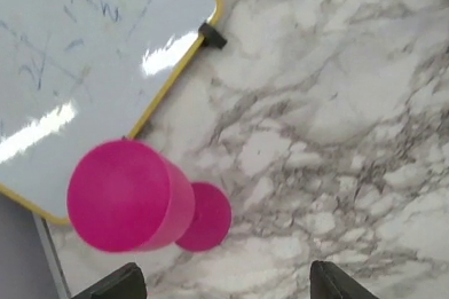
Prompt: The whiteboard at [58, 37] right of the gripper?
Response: No

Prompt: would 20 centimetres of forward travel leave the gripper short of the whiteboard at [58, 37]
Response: Yes

